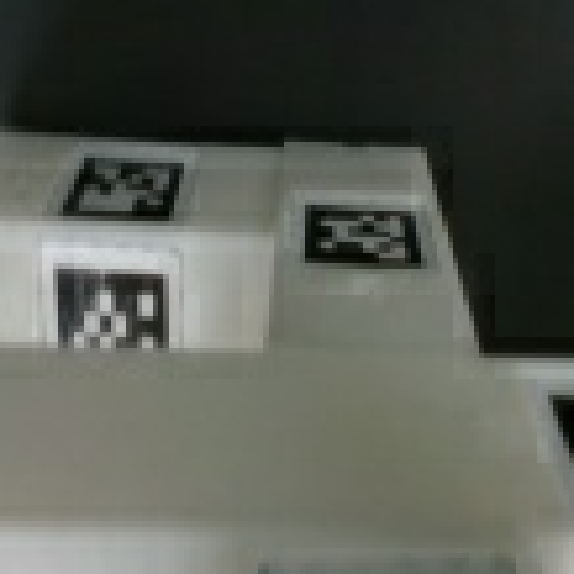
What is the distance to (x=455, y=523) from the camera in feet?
0.275

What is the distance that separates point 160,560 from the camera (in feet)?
0.295

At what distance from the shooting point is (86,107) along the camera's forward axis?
183 mm

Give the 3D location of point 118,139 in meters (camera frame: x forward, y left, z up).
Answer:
(0.180, 0.036, 0.017)

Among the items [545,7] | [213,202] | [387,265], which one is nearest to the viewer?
[387,265]

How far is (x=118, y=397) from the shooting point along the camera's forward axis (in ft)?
0.347

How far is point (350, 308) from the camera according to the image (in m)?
0.123

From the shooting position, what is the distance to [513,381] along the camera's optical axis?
0.330 ft

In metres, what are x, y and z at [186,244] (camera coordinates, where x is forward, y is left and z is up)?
(0.150, 0.018, 0.004)

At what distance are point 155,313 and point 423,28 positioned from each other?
6.6 centimetres

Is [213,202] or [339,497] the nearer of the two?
[339,497]

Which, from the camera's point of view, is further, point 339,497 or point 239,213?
point 239,213

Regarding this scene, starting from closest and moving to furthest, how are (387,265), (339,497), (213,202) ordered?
(339,497) < (387,265) < (213,202)

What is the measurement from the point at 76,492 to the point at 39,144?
91mm

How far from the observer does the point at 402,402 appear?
98 millimetres

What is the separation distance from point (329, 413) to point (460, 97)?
9.0 centimetres

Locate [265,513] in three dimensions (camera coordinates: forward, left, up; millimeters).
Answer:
(90, 2, -14)

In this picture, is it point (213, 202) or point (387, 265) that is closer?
point (387, 265)

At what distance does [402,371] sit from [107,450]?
0.036m

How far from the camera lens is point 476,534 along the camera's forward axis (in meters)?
0.084

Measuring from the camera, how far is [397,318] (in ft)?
0.396

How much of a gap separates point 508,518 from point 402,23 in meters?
0.100
